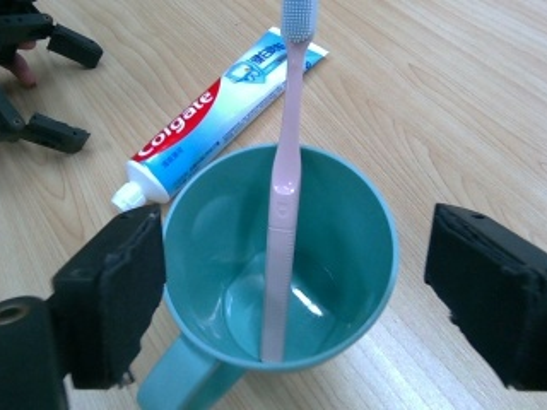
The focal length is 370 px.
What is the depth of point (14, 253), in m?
0.254
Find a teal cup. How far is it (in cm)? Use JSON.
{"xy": [216, 224], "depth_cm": 18.0}
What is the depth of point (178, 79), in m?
0.323
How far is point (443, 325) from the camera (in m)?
0.212
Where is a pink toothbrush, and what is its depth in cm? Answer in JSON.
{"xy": [279, 281], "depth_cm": 17.2}
